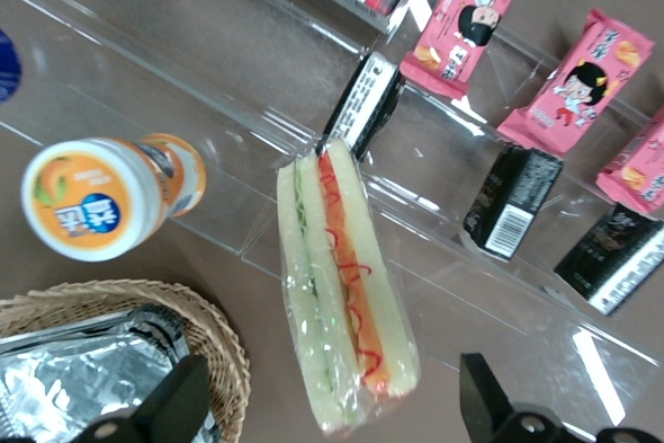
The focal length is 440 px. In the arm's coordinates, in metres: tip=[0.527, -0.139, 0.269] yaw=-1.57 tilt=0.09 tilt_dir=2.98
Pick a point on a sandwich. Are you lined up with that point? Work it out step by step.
Sandwich: at (341, 293)
Going straight down, the gripper lands at: (346, 300)
Error right in the image ~ -0.002 m
Error up in the image ~ 0.002 m
Image right, in the arm's axes = (cos(yaw), sin(yaw)) = (cos(-1.57), sin(-1.57)) = (0.001, -1.000)
Image up, in the arm's axes = (-sin(yaw), cos(yaw)) = (1.000, 0.001)
Move = error right * image right + error up * image up = -0.002 * (0.001, -1.000) + 0.002 * (1.000, 0.001) = (0.002, 0.002) m
New position = tip + move = (0.527, -0.139) + (0.002, 0.002) = (0.529, -0.137) m
Distance to move = sqrt(0.002**2 + 0.002**2) = 0.003 m
Lined up (within 0.02 m)? 0.003 < 0.02, so yes
